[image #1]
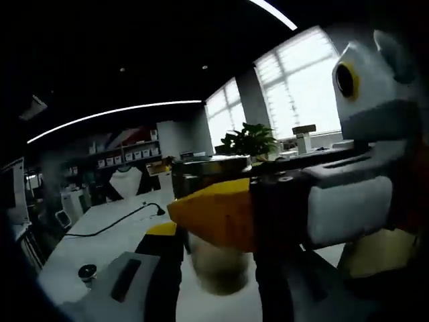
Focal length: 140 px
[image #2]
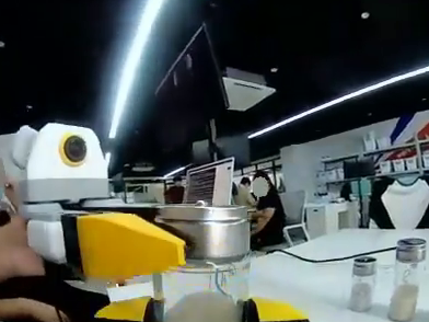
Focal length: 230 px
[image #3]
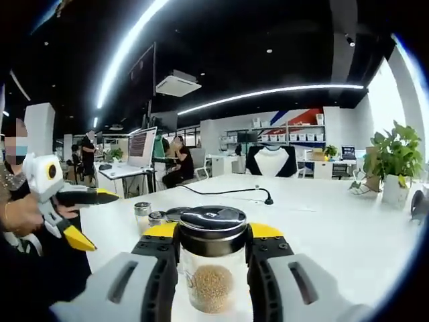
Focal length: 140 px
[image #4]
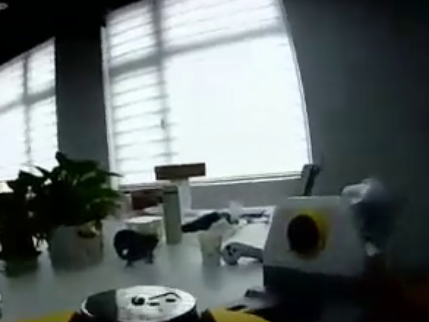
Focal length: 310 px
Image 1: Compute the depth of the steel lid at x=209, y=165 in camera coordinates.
Looks like 0.07 meters.
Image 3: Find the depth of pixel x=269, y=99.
Close to 4.40 meters.
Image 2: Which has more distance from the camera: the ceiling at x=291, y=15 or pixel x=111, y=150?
I'd go with pixel x=111, y=150.
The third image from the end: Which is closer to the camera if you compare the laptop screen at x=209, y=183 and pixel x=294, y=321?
That's pixel x=294, y=321.
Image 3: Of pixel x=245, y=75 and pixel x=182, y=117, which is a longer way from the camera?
Pixel x=182, y=117 is further away.
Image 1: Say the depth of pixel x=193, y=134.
Close to 5.38 meters.
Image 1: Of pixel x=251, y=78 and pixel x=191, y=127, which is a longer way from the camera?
That would be pixel x=191, y=127.
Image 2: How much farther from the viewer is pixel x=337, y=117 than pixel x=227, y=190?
Close to 4.15 meters.
